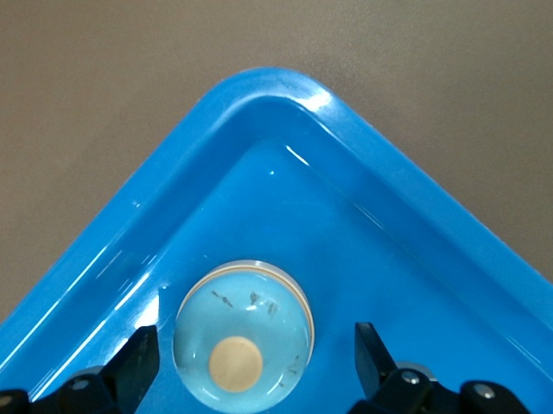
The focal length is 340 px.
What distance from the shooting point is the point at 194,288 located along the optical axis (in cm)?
15.1

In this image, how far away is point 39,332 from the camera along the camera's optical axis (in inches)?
5.39

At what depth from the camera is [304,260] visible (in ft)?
0.55

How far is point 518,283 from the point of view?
0.14 meters

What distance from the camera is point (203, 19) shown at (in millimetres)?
172

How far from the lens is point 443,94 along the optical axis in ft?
0.56

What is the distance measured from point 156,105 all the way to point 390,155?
11.9 cm

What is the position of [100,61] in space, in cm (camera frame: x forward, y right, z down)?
(17.3, -9.3, -7.7)

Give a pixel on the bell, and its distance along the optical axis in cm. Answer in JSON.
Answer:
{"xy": [244, 345], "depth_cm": 12.7}

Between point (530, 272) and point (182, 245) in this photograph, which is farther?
point (182, 245)

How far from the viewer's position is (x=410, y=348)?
16.7 centimetres

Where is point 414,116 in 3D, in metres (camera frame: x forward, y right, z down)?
(0.170, 0.069, -0.047)

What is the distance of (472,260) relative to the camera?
5.51 inches

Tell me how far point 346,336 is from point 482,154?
116 mm

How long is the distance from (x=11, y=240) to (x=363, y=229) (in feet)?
0.60

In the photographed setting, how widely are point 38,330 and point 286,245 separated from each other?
0.369ft

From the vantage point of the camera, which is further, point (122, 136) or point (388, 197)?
point (122, 136)
